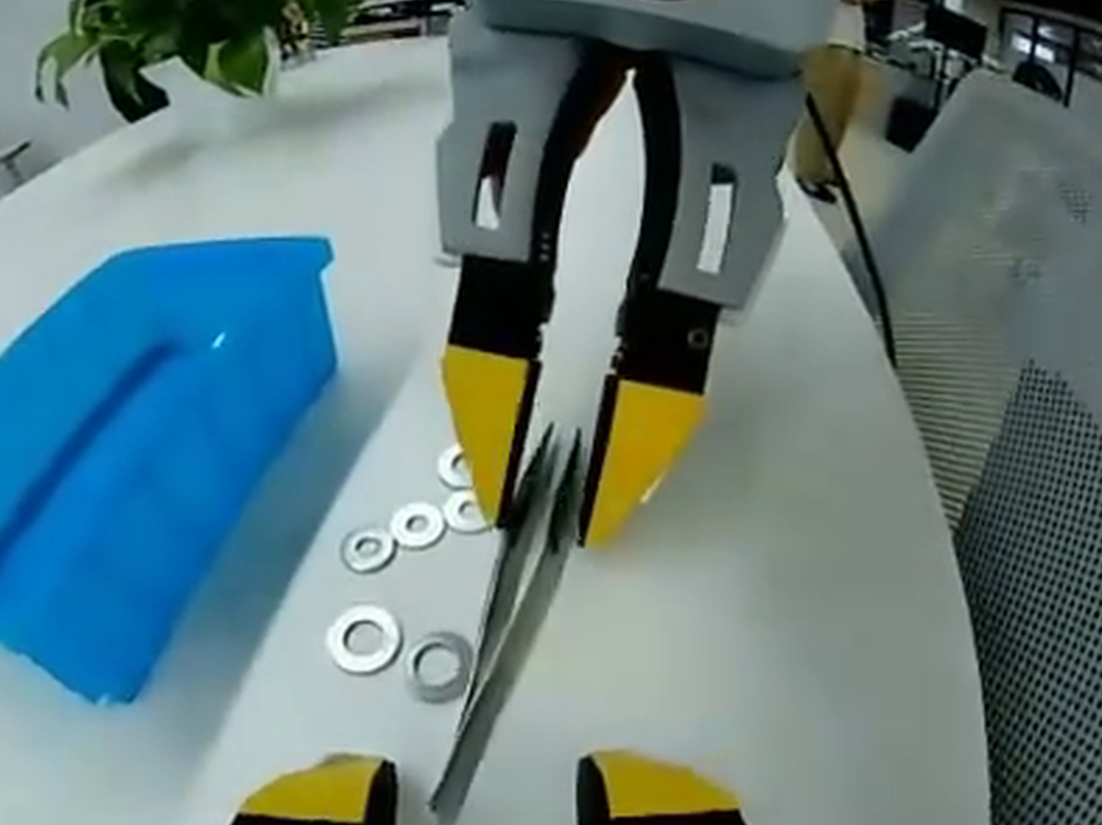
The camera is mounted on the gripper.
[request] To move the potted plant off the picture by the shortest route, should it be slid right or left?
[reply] left
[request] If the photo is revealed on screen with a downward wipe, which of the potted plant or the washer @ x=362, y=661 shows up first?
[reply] the potted plant
